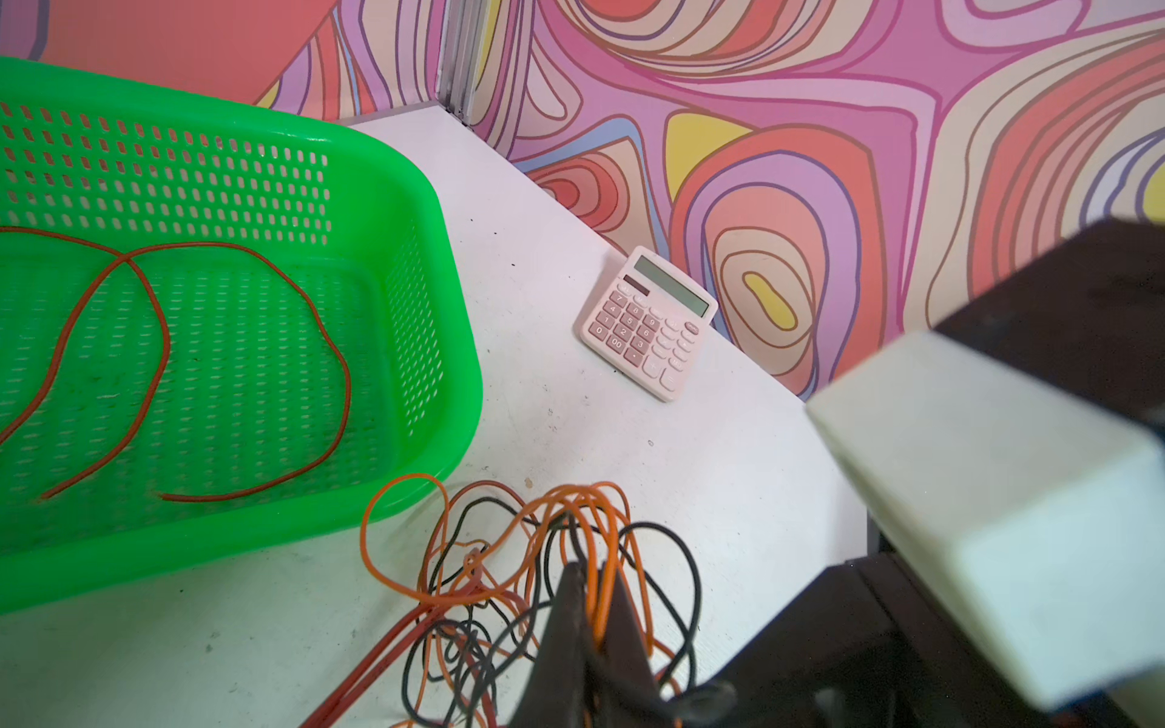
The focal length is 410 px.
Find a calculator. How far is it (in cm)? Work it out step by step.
Position in the image: (645, 327)
Edges: (606, 288), (697, 354)
Size in pixels = √((697 − 606)² + (354 − 288)²) = 112 px
True size ≈ 12.0 cm
Depth = focal length × true size ÷ size in pixels = 410 × 12.0 ÷ 112 = 43.9 cm
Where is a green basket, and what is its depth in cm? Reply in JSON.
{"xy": [131, 165], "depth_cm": 25.6}
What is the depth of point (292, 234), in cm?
31.9
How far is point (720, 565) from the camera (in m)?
0.343
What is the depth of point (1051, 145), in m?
0.347
